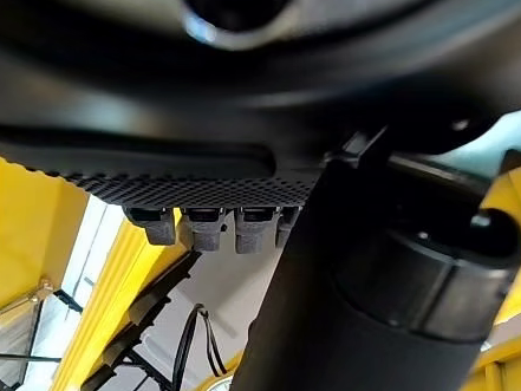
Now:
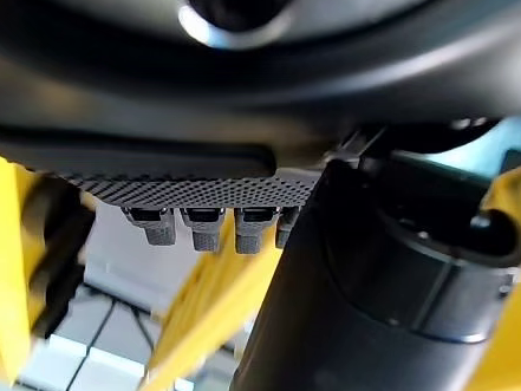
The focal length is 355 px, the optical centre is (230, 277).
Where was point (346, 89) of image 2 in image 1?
on the gripper
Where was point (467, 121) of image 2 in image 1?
on the gripper
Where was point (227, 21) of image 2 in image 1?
on the gripper
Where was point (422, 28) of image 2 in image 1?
on the gripper
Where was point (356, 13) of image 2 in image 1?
on the gripper
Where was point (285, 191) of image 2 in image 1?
on the gripper
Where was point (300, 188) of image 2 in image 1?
on the gripper
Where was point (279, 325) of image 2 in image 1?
on the gripper
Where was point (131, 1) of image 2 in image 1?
on the gripper
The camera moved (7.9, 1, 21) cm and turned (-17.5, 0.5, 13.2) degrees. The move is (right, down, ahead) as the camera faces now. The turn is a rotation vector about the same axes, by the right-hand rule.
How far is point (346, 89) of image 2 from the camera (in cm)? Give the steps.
Same point in image 1: it moves with the camera, so can't triangulate
Depth ≈ 4.1 cm
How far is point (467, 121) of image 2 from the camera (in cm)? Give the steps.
Same point in image 1: it moves with the camera, so can't triangulate
Depth ≈ 4.6 cm
